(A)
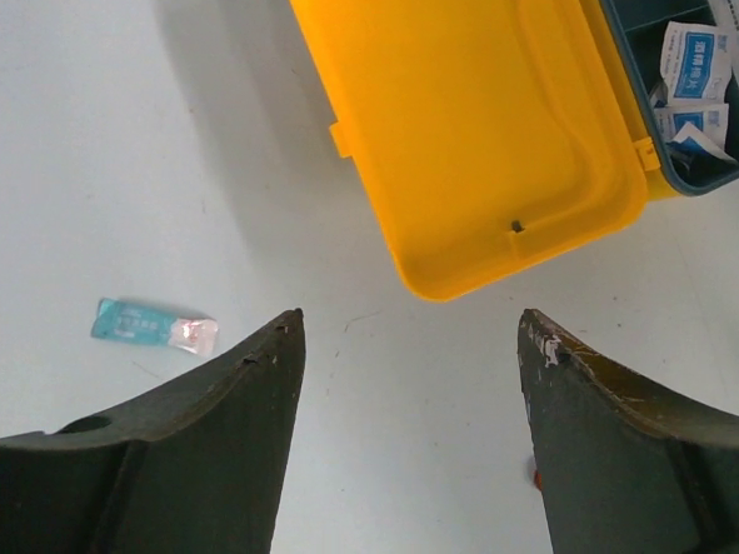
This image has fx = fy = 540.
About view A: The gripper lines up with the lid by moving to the right.
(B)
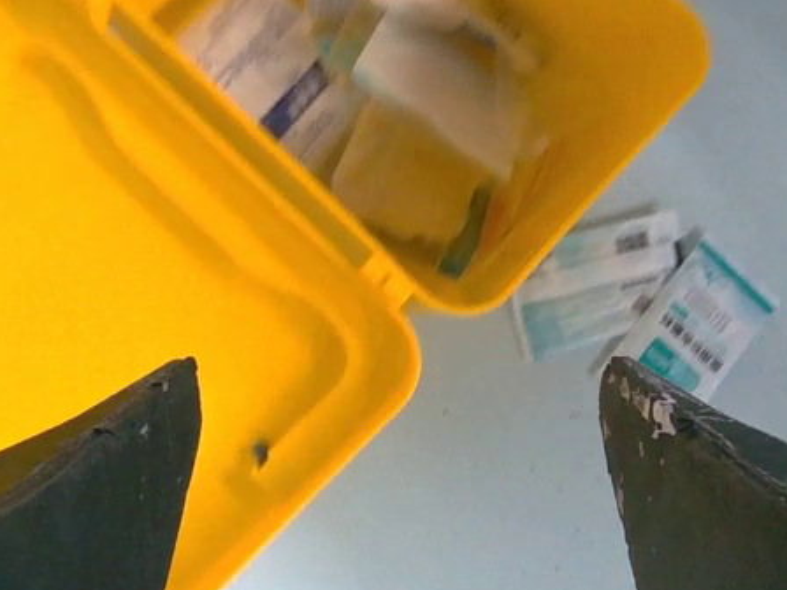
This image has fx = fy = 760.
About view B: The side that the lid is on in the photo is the left.
